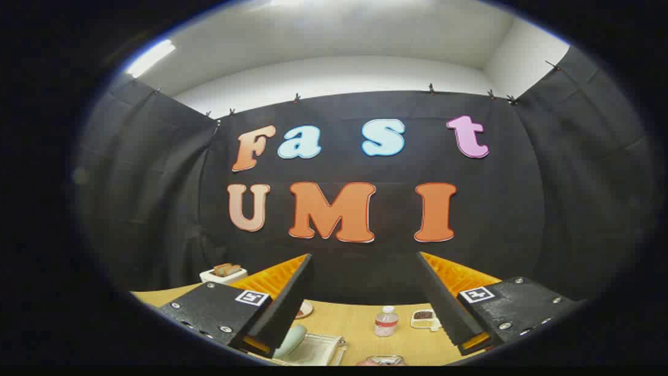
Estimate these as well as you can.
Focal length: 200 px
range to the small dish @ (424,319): 20.2 inches
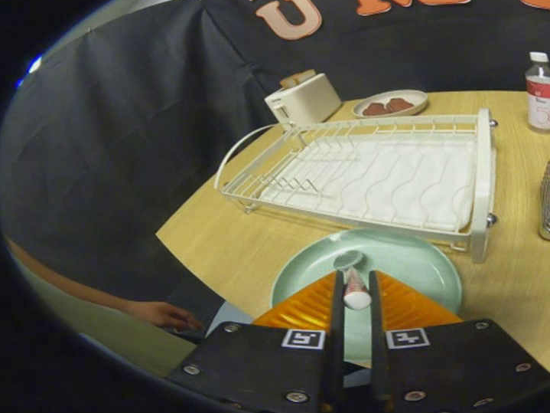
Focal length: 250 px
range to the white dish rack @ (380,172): 14.8 inches
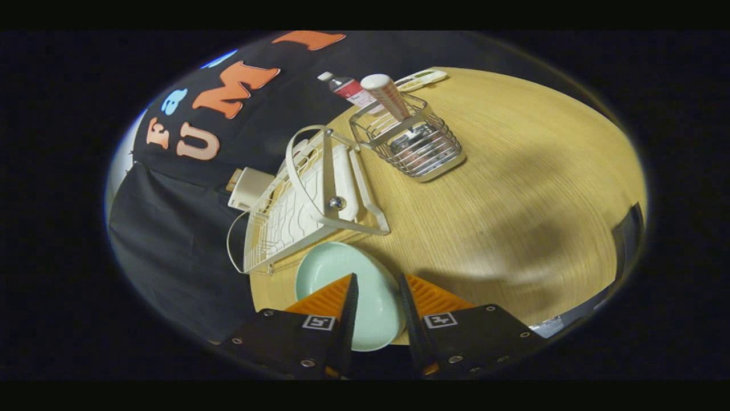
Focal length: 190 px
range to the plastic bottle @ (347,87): 12.0 inches
